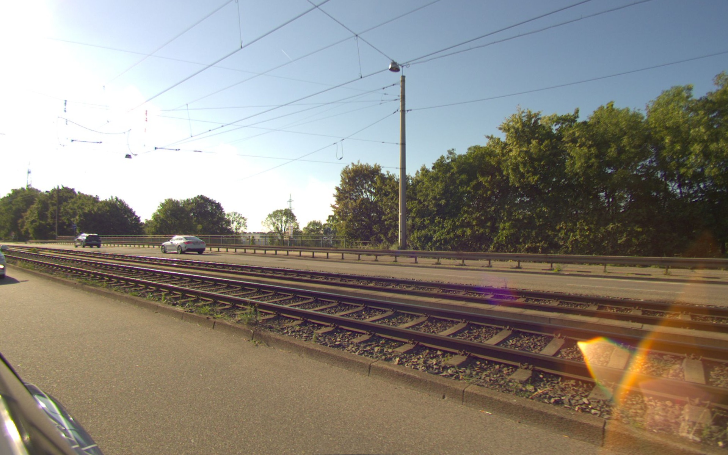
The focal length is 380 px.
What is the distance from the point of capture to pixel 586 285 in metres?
12.0

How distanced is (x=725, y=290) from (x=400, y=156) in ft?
59.7

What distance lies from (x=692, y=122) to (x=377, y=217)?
1900 centimetres

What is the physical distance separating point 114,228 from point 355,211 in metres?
66.0

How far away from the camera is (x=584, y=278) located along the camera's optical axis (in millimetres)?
15027

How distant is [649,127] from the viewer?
68.4 feet

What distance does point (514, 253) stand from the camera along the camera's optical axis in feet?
68.3

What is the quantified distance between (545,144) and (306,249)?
52.4 ft

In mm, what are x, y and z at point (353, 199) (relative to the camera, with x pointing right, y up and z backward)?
(-399, 2188, -31690)

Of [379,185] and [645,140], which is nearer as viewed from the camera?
[645,140]

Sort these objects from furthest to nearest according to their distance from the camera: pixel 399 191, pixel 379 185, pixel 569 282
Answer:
pixel 379 185
pixel 399 191
pixel 569 282

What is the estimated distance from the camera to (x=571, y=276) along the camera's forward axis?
50.3ft

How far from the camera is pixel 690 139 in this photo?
1723 cm

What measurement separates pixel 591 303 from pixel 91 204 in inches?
3705

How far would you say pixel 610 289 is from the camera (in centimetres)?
1078

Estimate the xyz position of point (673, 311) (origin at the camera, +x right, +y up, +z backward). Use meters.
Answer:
(5.48, -1.44, -6.58)

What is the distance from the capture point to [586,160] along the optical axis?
18666mm

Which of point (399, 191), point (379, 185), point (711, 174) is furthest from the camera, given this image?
point (379, 185)

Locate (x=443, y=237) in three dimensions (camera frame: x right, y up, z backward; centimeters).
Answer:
(533, -68, -2368)

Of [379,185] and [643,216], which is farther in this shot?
[379,185]

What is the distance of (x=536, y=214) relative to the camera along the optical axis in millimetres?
20601

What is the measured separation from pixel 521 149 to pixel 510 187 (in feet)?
7.45

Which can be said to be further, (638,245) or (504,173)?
(504,173)
